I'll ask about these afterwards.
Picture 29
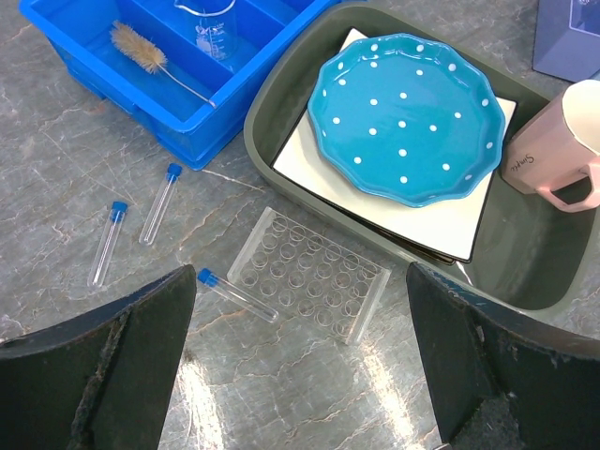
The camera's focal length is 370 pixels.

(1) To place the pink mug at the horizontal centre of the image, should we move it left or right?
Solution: left
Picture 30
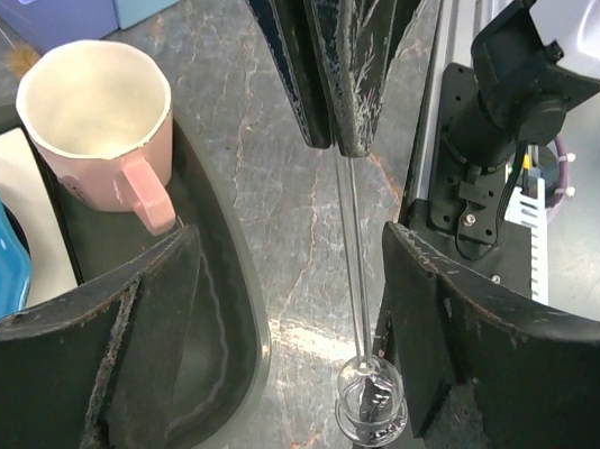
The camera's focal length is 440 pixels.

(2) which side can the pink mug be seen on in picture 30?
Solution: left
